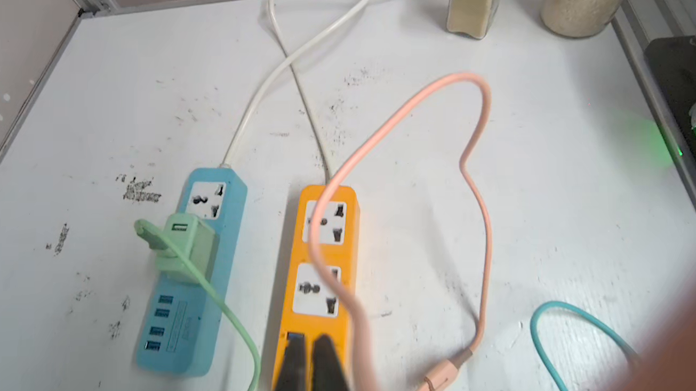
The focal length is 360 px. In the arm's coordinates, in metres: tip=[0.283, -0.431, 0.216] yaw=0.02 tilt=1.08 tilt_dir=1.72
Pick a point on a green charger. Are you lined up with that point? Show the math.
Green charger: at (188, 246)
Going straight down, the gripper lands at: (372, 386)
Offset right in the picture ≈ -0.115 m
Offset up in the picture ≈ 0.078 m
Picture right, in the arm's axes = (cos(yaw), sin(yaw)) = (cos(0.02), sin(0.02)) = (1.000, 0.020)
Picture up, in the arm's axes = (-sin(yaw), cos(yaw)) = (-0.020, 1.000)
Move = offset right × picture right + offset up × picture up = -0.115 × (1.000, 0.020) + 0.078 × (-0.020, 1.000) = (-0.117, 0.076) m
New position = tip + move = (0.283, -0.431) + (-0.117, 0.076) = (0.166, -0.355) m
Distance to move = √((-0.117)² + 0.076²) = 0.140 m
Lined up (within 0.02 m)? 0.140 ≥ 0.02, so no
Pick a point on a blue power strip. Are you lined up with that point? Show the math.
Blue power strip: at (183, 332)
Going straight down, the gripper lands at: (372, 386)
Offset right in the picture ≈ -0.135 m
Offset up in the picture ≈ 0.034 m
Picture right, in the arm's axes = (cos(yaw), sin(yaw)) = (cos(0.02), sin(0.02)) = (1.000, 0.020)
Picture up, in the arm's axes = (-sin(yaw), cos(yaw)) = (-0.020, 1.000)
Move = offset right × picture right + offset up × picture up = -0.135 × (1.000, 0.020) + 0.034 × (-0.020, 1.000) = (-0.136, 0.031) m
New position = tip + move = (0.283, -0.431) + (-0.136, 0.031) = (0.147, -0.400) m
Distance to move = √((-0.136)² + 0.031²) = 0.139 m
Lined up (within 0.02 m)? 0.139 ≥ 0.02, so no
